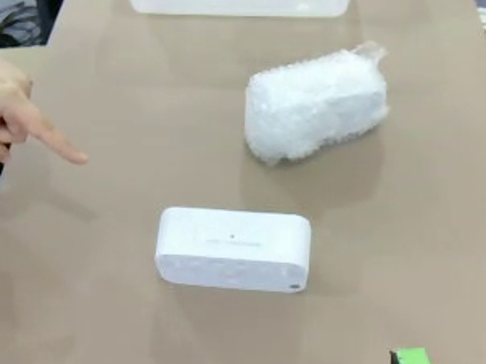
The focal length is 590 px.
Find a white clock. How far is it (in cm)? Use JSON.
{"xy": [234, 248], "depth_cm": 49.5}
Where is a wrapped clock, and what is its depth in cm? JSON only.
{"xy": [316, 107], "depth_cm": 57.2}
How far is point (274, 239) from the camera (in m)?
0.499
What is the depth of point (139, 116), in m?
0.671
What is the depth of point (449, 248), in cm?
56.3
